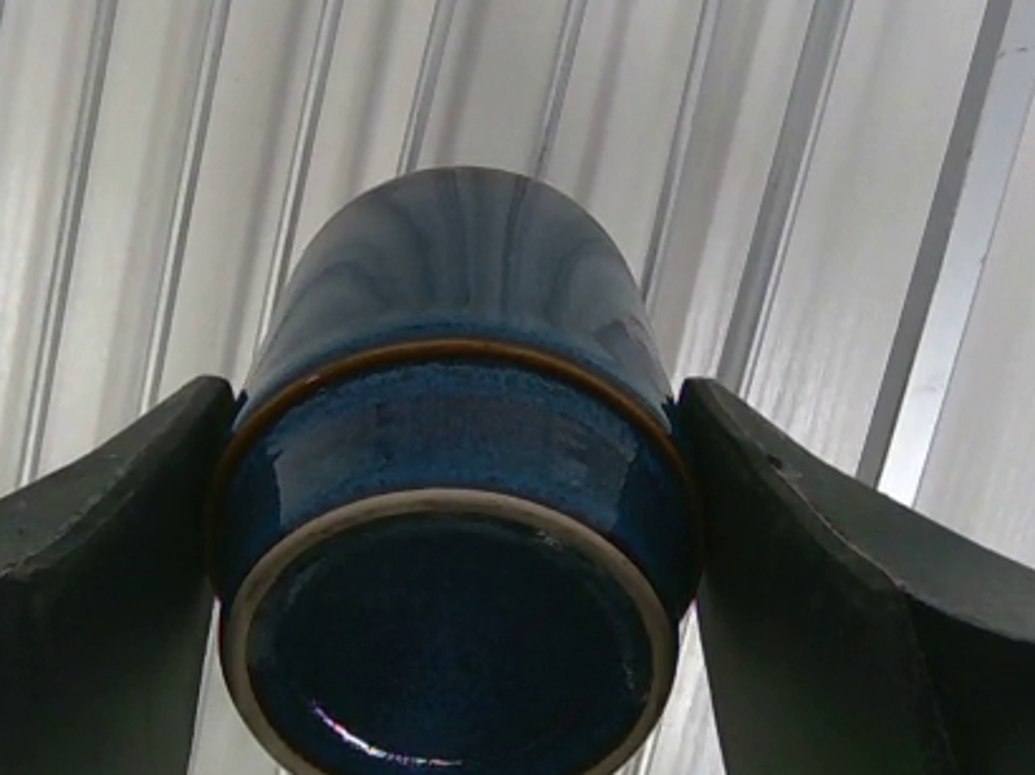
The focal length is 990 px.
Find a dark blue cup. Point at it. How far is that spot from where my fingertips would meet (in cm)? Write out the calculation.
Where the fingertips would meet: pixel (459, 395), depth ≈ 14.9 cm
Dark blue cup: pixel (460, 523), depth ≈ 10.0 cm
Ahead = object depth − fingertip depth = 10.0 − 14.9 = -4.9 cm
Right of the fingertips ≈ 0.1 cm
Down from the fingertips ≈ 0.6 cm
Straight-line distance = √(ahead² + right² + down²) = √((-4.9)² + 0.1² + 0.6²) = 4.9 cm
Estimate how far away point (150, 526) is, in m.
0.102
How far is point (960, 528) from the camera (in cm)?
25.2
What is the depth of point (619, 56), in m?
0.240
